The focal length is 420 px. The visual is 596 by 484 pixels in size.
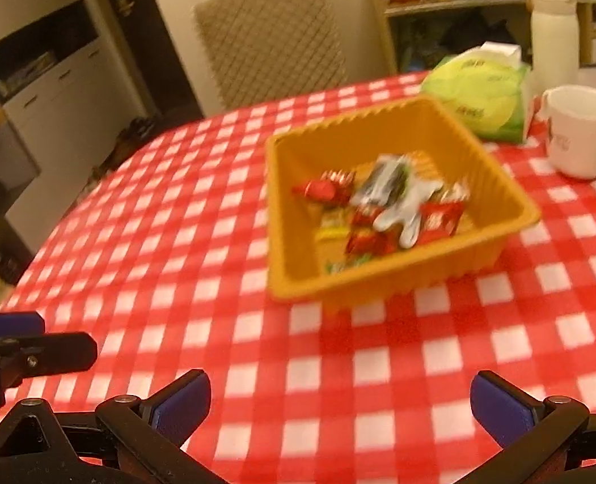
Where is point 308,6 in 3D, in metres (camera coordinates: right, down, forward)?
(0.016, -0.725, 1.159)

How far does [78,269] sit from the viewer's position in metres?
0.566

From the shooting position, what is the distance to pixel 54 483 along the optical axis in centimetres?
5.3

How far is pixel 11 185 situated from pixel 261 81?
6.227 feet

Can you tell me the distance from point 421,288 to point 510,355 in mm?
101

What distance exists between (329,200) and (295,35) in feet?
3.225

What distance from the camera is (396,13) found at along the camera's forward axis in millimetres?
969

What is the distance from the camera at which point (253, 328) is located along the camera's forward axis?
38.2cm

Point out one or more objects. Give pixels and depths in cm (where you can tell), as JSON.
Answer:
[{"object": "orange plastic tray", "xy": [297, 278]}, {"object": "white mug", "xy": [580, 131], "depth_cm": 35.2}]

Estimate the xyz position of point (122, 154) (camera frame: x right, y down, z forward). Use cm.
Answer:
(-126.0, -63.6, 281.4)

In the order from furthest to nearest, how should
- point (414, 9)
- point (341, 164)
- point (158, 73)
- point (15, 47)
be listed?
point (158, 73)
point (15, 47)
point (414, 9)
point (341, 164)

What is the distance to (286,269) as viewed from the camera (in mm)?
337

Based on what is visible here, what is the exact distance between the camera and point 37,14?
2.126 m

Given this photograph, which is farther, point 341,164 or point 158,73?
point 158,73

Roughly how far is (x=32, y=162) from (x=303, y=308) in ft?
7.925

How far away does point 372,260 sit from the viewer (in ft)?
1.274

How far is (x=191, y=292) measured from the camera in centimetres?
44.4

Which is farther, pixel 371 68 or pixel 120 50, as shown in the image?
pixel 120 50
